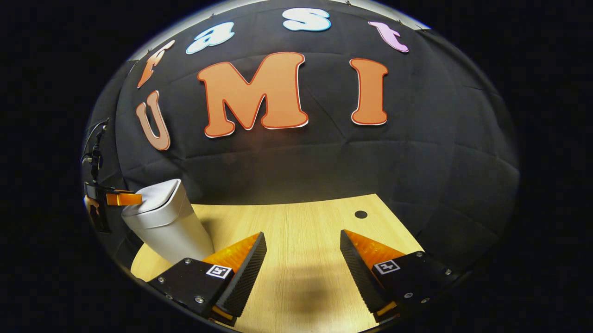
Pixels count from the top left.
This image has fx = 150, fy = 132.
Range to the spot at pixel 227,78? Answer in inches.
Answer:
Depth: 13.9 in.
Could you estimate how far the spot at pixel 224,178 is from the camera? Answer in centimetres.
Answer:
Maybe 56.5 cm.
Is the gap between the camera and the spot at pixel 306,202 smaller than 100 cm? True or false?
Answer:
True
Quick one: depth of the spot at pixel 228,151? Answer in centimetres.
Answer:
It's 50.0 cm away.
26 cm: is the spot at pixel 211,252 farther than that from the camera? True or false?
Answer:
True
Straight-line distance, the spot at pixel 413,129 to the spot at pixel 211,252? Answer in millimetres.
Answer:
I get 978 mm.
